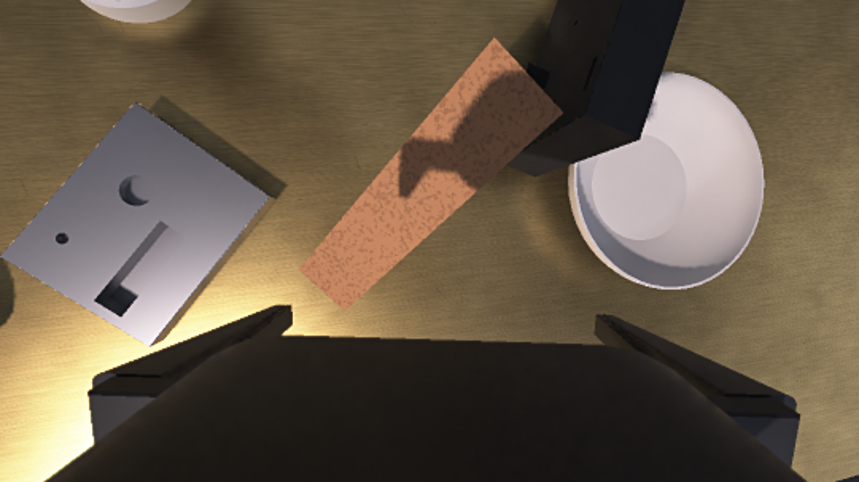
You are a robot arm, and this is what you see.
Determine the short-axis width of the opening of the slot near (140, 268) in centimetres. 1.9 centimetres
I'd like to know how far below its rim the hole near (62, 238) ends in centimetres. 0.5 centimetres
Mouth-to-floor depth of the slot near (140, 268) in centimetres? 1.4 centimetres
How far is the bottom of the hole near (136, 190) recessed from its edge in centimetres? 0.6 centimetres
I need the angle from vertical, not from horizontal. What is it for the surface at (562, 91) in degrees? 0 deg
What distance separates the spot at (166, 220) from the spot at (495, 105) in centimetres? 22.3 centimetres
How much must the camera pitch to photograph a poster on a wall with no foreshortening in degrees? 82 deg
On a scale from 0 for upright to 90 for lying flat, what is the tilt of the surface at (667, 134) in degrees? 67 deg
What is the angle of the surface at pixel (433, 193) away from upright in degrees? 51 deg
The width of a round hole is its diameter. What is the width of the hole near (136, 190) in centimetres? 2.0 centimetres
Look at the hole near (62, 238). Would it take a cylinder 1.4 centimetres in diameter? No
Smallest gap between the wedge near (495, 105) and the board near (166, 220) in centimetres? 4.3 centimetres
